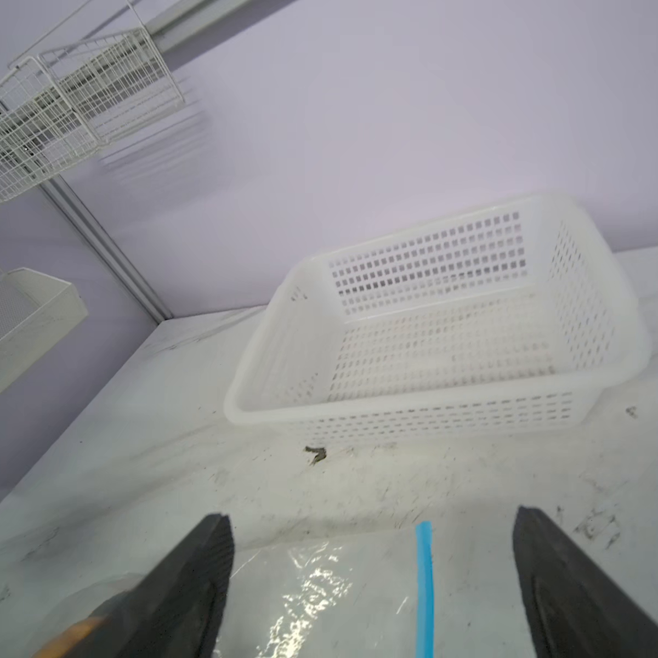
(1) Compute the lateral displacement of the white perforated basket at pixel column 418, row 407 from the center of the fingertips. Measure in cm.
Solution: 3.9 cm to the right
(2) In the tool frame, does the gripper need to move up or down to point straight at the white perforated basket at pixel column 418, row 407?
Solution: down
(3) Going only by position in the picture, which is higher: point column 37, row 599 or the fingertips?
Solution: the fingertips
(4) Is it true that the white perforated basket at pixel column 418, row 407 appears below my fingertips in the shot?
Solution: no
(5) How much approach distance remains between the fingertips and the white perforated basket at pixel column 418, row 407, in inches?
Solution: 6.1 in
